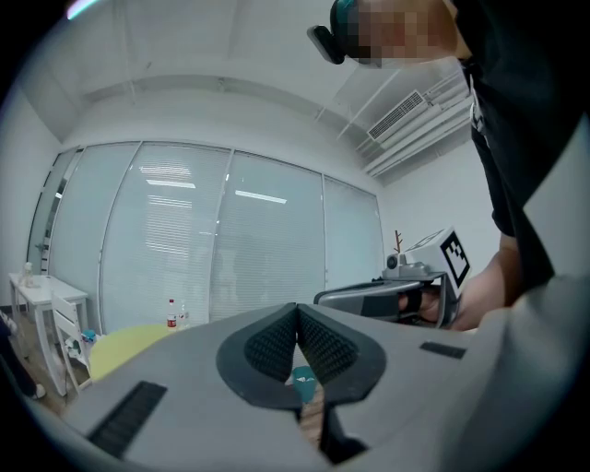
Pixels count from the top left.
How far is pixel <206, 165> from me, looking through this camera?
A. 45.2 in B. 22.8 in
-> A
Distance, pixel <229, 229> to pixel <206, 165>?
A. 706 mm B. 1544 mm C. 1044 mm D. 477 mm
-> A
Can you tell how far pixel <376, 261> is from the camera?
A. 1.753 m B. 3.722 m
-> A
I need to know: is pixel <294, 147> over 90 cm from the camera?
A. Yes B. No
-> A
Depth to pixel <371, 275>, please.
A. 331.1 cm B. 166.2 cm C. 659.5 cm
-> B
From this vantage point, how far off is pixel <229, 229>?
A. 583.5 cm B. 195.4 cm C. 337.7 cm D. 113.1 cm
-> D
